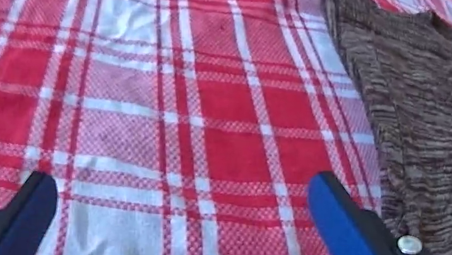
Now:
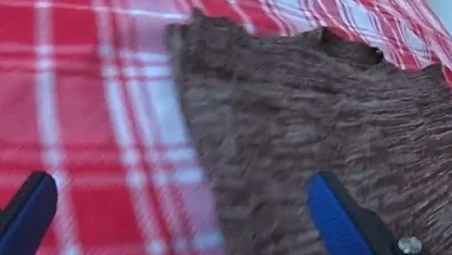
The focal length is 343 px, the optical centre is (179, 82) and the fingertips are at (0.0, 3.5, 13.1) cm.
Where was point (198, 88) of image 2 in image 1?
[349, 31]
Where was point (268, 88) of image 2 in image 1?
[397, 43]
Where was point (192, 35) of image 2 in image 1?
out of view
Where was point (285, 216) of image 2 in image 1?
[418, 125]
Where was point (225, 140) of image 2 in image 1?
[373, 63]
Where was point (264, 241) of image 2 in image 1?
[405, 133]
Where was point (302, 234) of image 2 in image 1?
[430, 141]
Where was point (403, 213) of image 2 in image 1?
out of view
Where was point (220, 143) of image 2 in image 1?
[370, 64]
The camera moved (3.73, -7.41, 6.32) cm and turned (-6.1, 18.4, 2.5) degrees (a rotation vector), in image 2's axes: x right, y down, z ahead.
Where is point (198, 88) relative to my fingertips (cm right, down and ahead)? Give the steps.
In image 1: (349, 31)
Lens distortion: noticeable, but triangulation still works here
Without the rotation = (349, 31) rotated by (6.1, -18.4, -2.5) degrees = (226, -5)
Parallax in y = -5 - 88 = -93 px
Pixels from centre = -5 - 82 = -87 px
Depth = (focal length * move down - pixels from centre * move ahead) / parallax = (343 * (-7.41) - (-87) * 6.32) / (-93) = (-2541.63 - (-549.84)) / (-93) = -1991.79 / (-93) = 21.4 cm
Right of the camera = (x - centre x) * depth / focal length = (198 - 179) * 21.4 / 343 = 1.2 cm
Down from the camera = (y - centre y) * depth / focal length = (88 - 82) * 21.4 / 343 = 0.4 cm
From the fingertips = (right, down, depth) - fingertips = (1.2, 0.4, 21.4) - (0.0, 3.5, 13.1) = (1.2, -3.1, 8.3) cm
Between the fingers? no
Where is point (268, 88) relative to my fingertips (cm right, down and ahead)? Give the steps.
In image 1: (397, 43)
Lens distortion: too large to triangulate
Depth by eye: about 23.3 cm
Right of the camera: about 6.2 cm
Down from the camera: about 0.4 cm
From the fingertips = (right, down, depth) - fingertips = (6.2, 0.4, 23.3) - (0.0, 3.5, 13.1) = (6.2, -3.1, 10.2) cm
Between the fingers? no
